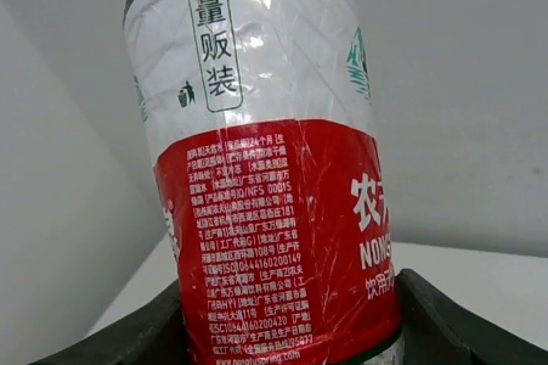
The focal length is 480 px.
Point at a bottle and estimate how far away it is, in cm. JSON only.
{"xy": [246, 35], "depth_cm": 10.4}
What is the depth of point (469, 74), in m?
0.507
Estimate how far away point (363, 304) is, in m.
0.110
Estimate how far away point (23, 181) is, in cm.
75.2
